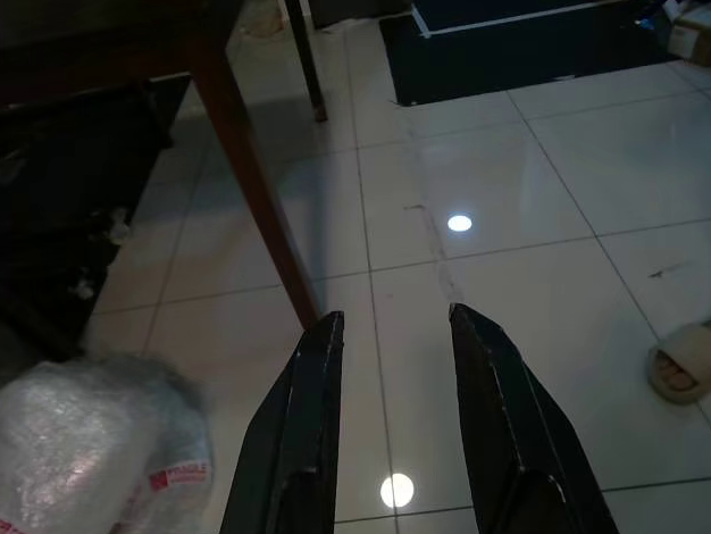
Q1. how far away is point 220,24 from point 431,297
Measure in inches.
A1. 27.5 inches

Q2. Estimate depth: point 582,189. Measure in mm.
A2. 1230 millimetres

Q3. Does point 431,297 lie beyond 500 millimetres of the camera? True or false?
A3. true

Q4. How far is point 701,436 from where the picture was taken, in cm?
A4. 79.9 centimetres

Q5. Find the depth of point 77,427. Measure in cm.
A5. 68.1 centimetres

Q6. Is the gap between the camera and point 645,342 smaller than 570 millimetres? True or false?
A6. false

